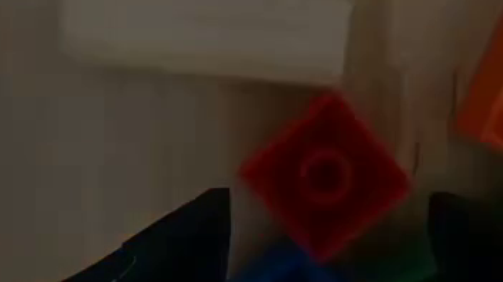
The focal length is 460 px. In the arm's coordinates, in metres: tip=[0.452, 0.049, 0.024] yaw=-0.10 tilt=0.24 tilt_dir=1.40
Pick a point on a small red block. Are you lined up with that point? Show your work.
Small red block: at (329, 181)
Going straight down, the gripper lands at: (332, 197)
Offset right in the picture: about 0.000 m
Offset up in the picture: about 0.003 m
Picture right, in the arm's axes = (cos(yaw), sin(yaw)) = (cos(-0.10), sin(-0.10)) = (0.995, -0.100)
Picture up, in the arm's axes = (-sin(yaw), cos(yaw)) = (0.100, 0.995)
Move = offset right * picture right + offset up * picture up = 0.000 * (0.995, -0.100) + 0.003 * (0.100, 0.995) = (0.000, 0.003) m
Goal = tip + move = (0.452, 0.049) + (0.000, 0.003) = (0.452, 0.052) m
Distance to move = sqrt(0.000^2 + 0.003^2) = 0.003 m
Lined up (within 0.02 m)? 0.003 < 0.02, so yes
